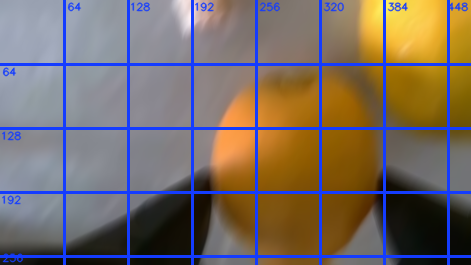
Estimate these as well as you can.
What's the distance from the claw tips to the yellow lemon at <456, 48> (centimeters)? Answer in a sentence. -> Right now, the yellow lemon at <456, 48> is 6 cm from the gripper tips.
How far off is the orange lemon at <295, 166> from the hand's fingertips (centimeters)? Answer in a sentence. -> From the end effector fingertips to the orange lemon at <295, 166> it is 3 cm.
